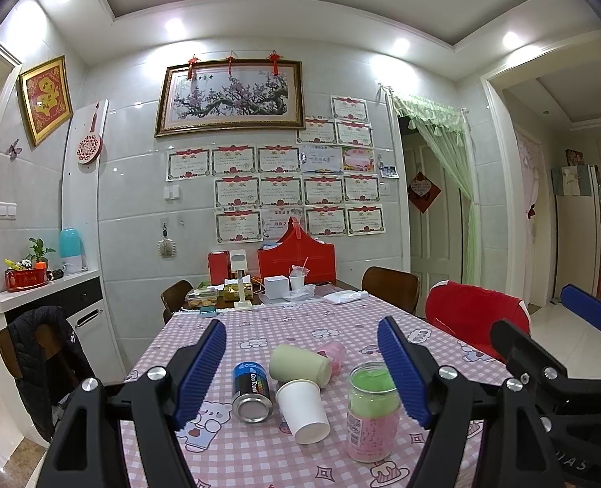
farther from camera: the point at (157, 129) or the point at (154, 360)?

I'd go with the point at (157, 129).

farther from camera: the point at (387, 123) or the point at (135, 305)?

I'd go with the point at (387, 123).

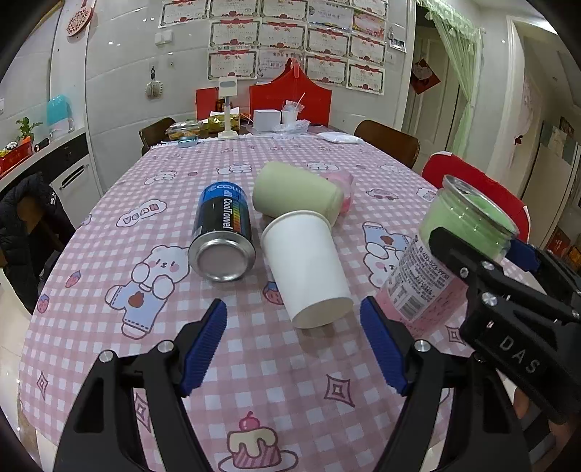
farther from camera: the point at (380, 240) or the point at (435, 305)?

I'd go with the point at (380, 240).

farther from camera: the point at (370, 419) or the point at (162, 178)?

I'd go with the point at (162, 178).

